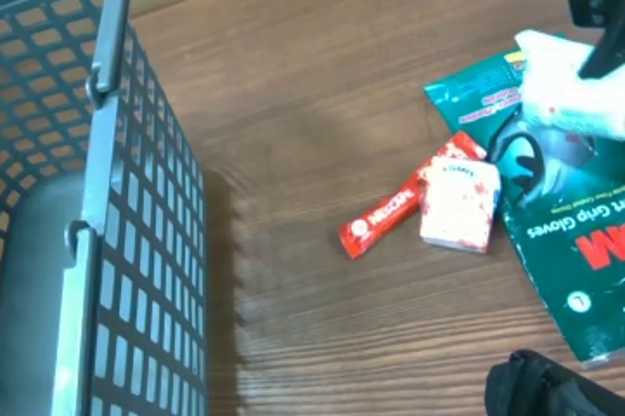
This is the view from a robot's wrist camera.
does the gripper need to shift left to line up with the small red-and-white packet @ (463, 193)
No
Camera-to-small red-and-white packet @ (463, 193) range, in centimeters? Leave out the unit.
47.6
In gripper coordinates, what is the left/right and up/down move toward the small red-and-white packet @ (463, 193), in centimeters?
19.3 right, then 14.7 down
